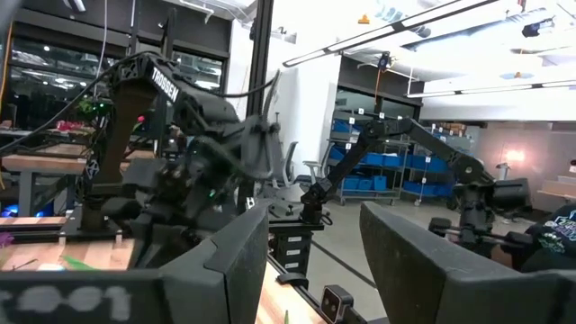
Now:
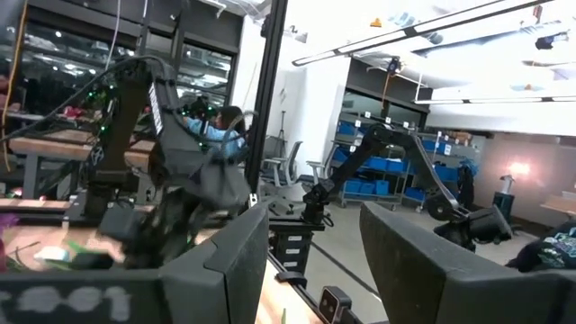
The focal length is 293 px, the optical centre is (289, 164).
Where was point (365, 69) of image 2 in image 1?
[356, 66]
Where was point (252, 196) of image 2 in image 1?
[249, 200]
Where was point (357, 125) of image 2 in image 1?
[351, 122]
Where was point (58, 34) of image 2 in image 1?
[47, 49]
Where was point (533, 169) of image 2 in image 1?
[528, 156]
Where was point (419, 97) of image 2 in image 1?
[411, 91]
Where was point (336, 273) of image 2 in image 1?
[337, 270]
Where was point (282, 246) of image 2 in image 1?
[282, 247]
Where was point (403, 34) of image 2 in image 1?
[391, 29]
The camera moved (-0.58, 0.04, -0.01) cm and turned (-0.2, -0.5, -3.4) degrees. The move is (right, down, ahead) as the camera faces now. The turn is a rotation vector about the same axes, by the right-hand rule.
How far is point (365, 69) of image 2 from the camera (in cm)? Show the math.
In image 1: (356, 66)
Lens distortion: small
Without the rotation = (356, 66) rotated by (0.2, 0.5, 3.4) degrees = (365, 69)
Disparity in x = 365 − 365 = 0 px, too small to triangulate
Depth ≈ 528.5 cm
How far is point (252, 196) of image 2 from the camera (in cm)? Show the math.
In image 1: (249, 200)
Lens distortion: small
Without the rotation = (249, 200) rotated by (0.2, 0.5, 3.4) degrees = (250, 197)
Disparity in x = 250 − 252 = -2 px, too small to triangulate
Depth ≈ 83.1 cm
